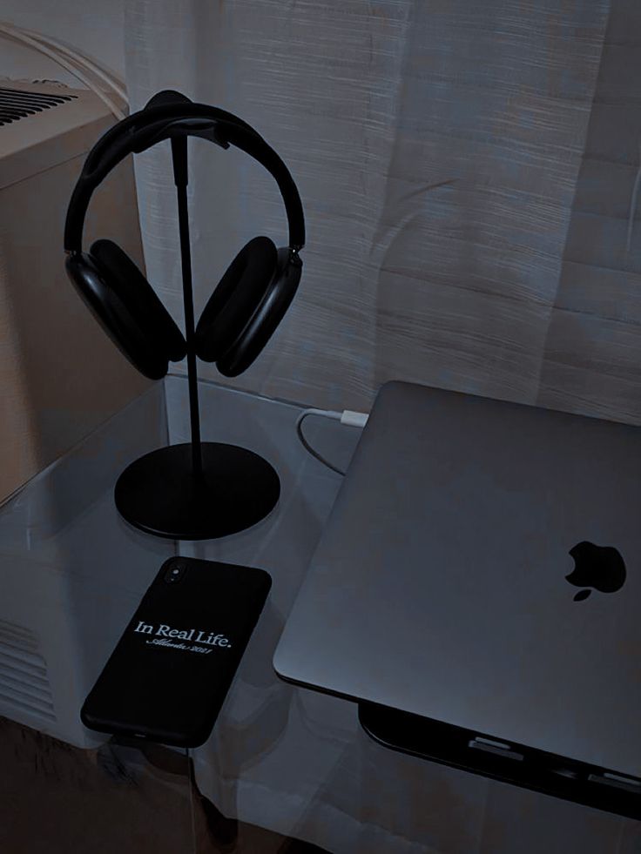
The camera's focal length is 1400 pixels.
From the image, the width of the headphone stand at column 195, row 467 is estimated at ten centimetres.
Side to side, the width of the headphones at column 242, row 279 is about fifteen centimetres.
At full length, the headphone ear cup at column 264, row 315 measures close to nine centimetres.
